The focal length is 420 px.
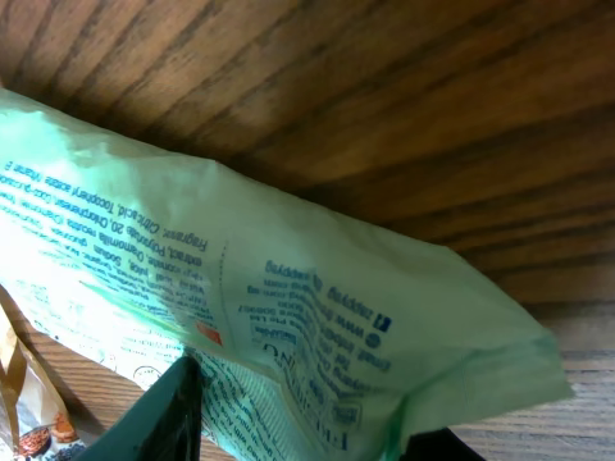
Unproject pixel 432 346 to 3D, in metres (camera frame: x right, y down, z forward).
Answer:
(0.020, 0.019, 0.067)

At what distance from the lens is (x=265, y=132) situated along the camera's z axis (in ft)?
0.241

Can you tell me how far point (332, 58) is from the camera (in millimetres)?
62

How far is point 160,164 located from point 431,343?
57 mm

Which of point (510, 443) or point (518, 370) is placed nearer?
point (518, 370)

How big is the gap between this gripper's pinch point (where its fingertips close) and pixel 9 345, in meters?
0.146

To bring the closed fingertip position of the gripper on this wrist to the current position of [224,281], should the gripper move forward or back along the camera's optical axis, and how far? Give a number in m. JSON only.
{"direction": "back", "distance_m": 0.019}

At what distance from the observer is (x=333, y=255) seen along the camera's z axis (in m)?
0.070

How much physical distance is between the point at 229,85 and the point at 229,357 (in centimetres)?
5.4

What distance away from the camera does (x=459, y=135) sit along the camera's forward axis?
6.1 cm

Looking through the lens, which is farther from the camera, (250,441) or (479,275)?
(250,441)

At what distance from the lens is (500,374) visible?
0.219 feet

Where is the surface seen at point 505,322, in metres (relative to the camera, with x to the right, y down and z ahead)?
(0.031, 0.014, 0.066)

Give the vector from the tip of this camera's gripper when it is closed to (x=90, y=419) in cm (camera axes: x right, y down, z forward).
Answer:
(-10.2, 5.7, 10.1)

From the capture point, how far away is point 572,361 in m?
0.073

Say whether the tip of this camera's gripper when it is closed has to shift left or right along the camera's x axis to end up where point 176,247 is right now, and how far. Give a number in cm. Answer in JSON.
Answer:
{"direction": "left", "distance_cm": 2.1}

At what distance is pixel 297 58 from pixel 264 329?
0.160 ft

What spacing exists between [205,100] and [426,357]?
5.9 centimetres

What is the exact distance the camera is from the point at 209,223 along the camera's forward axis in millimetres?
75

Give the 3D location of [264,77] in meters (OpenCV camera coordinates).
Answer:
(-0.007, -0.025, 0.068)

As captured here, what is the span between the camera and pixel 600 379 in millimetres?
73

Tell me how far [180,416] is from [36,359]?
0.510ft

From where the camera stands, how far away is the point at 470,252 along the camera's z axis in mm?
70

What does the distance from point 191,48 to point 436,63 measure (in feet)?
0.134
